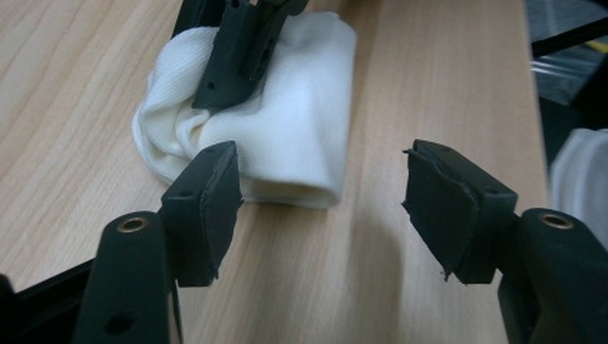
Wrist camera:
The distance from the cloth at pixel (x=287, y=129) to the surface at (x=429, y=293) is 7.2 cm.
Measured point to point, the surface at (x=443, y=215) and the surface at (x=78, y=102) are 15.1 cm apart.
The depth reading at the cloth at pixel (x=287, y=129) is 9.2 cm.
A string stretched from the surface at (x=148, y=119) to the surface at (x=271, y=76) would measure 3.9 cm.
